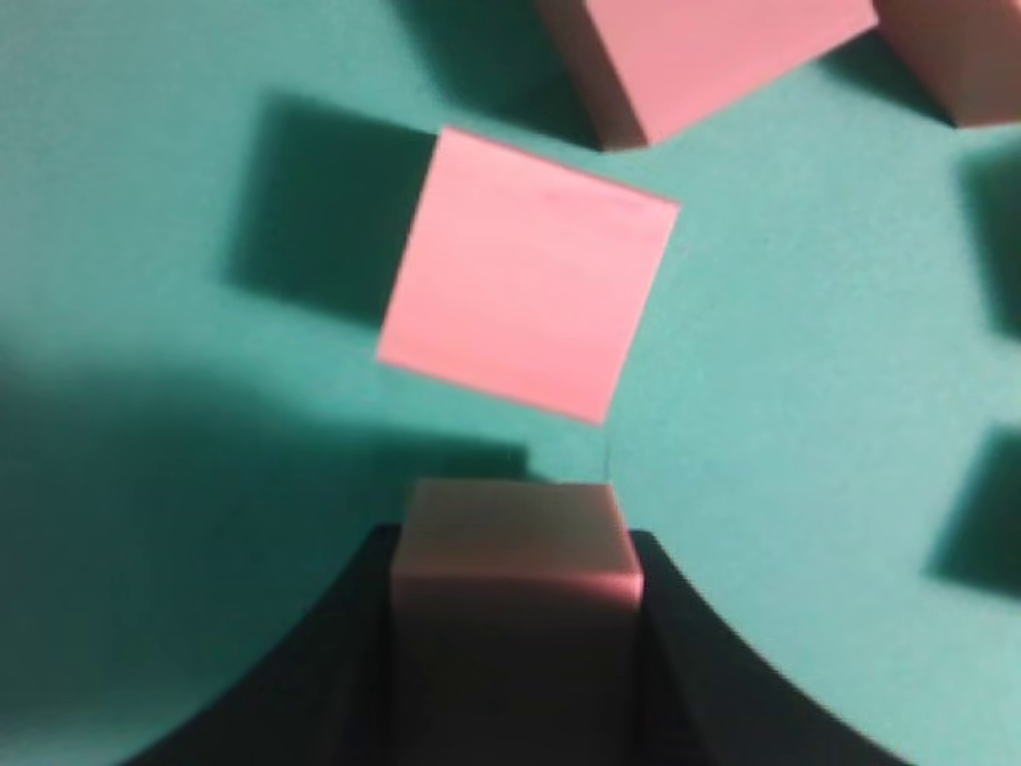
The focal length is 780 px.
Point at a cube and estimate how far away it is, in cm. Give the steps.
Position in the image: (514, 551)
Edges: (391, 622), (637, 622)
Apparent size = 637 - 391 = 246 px
Physical size ≈ 3.0 cm
Distance = focal length * physical size / apparent size = 780 * 3.0 / 246 = 9.5 cm
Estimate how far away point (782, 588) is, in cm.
14.1
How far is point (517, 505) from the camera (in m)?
0.11
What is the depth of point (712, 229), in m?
0.13
